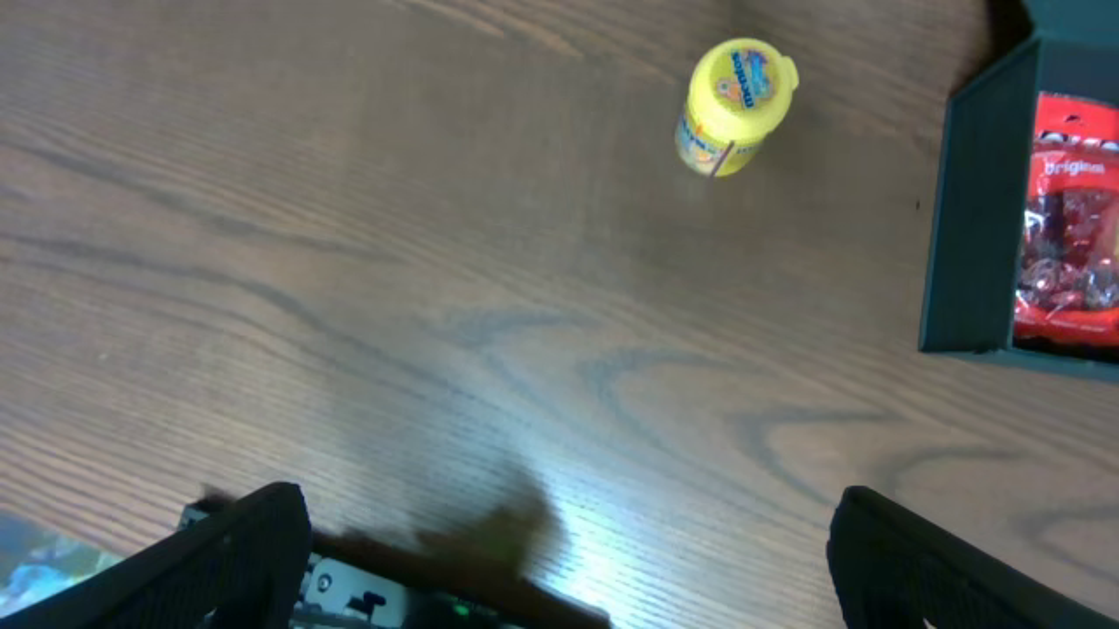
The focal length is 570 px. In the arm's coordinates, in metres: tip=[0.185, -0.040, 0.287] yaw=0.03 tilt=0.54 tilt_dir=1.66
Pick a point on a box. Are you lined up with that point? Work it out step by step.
Box: pixel (1062, 62)
Going straight down, the gripper lands at: (577, 399)
Error right in the picture ≈ 0.286 m
Error up in the picture ≈ 0.204 m
Picture right, in the arm's axes = (cos(yaw), sin(yaw)) = (cos(0.03), sin(0.03)) = (1.000, 0.030)
Picture up, in the arm's axes = (-sin(yaw), cos(yaw)) = (-0.030, 1.000)
Move = error right × picture right + error up × picture up = 0.286 × (1.000, 0.030) + 0.204 × (-0.030, 1.000) = (0.280, 0.213) m
Target = tip + move = (0.185, -0.040) + (0.280, 0.213) = (0.465, 0.173) m
Distance to move = √(0.280² + 0.213²) = 0.352 m
Lined up (within 0.02 m)? 0.352 ≥ 0.02, so no
